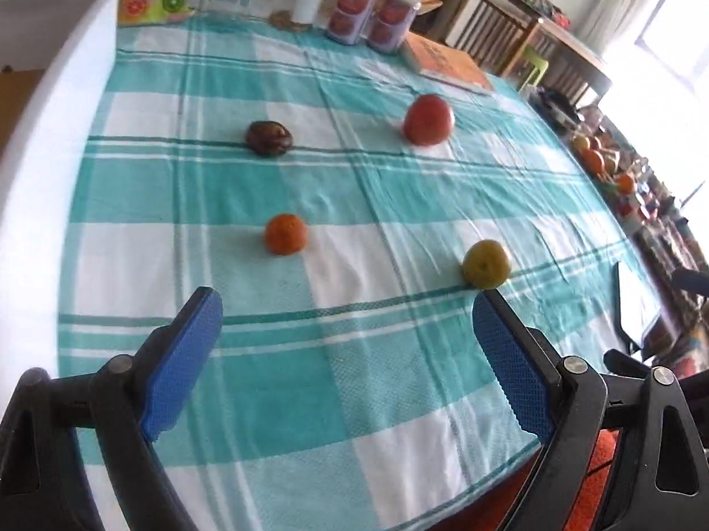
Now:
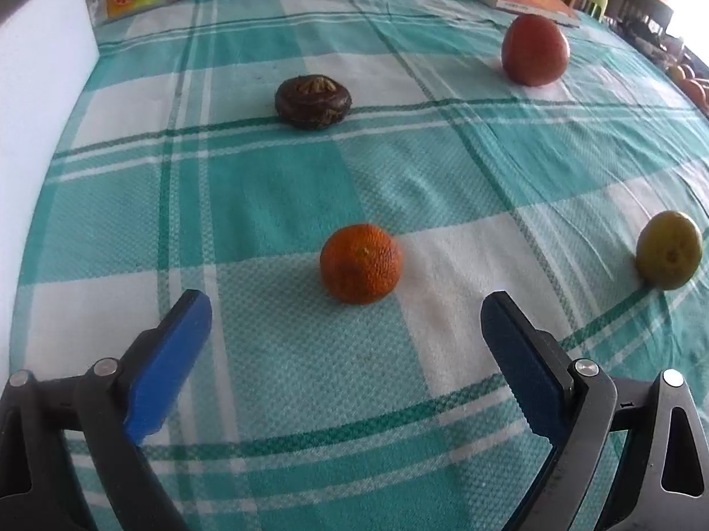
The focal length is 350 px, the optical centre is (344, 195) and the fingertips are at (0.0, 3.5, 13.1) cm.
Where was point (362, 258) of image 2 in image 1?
[288, 230]
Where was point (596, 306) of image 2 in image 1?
[423, 285]
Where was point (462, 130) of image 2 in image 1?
[357, 170]
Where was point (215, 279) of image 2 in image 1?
[207, 232]
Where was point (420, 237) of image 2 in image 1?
[319, 228]
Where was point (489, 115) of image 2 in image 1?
[380, 163]
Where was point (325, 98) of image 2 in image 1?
[277, 139]
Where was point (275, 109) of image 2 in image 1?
[245, 140]
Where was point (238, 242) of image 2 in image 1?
[220, 214]
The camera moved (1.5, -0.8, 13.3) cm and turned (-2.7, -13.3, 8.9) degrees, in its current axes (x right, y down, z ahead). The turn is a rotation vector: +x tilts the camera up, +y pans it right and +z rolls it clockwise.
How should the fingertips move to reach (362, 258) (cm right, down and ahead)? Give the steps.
In image 1: (288, 230)
Lens distortion: small
Corrected for the turn = (288, 230) rotated by (2.7, 13.3, -8.9) degrees = (374, 215)
Disparity in y = 215 - 258 = -43 px
Pixels from centre = 215 - 195 = 20 px
Depth = (focal length * move down - pixels from centre * move ahead) / disparity = (350 * (-0.8) - 20 * 13.3) / (-43) = (-280 - 266) / (-43) = -546 / (-43) = 12.7 cm
Right of the camera = (x - centre x) * depth / focal length = (362 - 344) * 12.7 / 350 = 0.7 cm
Down from the camera = (y - centre y) * depth / focal length = (258 - 195) * 12.7 / 350 = 2.3 cm
Offset = (right, down, depth) - fingertips = (0.7, 2.3, 12.7) - (0.0, 3.5, 13.1) = (0.7, -1.2, -0.4) cm
Would the fingertips close on that exact spot? maybe
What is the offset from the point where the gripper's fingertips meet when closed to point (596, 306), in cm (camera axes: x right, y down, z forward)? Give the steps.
In image 1: (423, 285)
Lens distortion: too large to triangulate
Depth ≈ 14.1 cm
Right of the camera ≈ 13.1 cm
Down from the camera ≈ 5.7 cm
Offset = (right, down, depth) - fingertips = (13.1, 5.7, 14.1) - (0.0, 3.5, 13.1) = (13.1, 2.2, 1.0) cm
Would the fingertips close on that exact spot? no
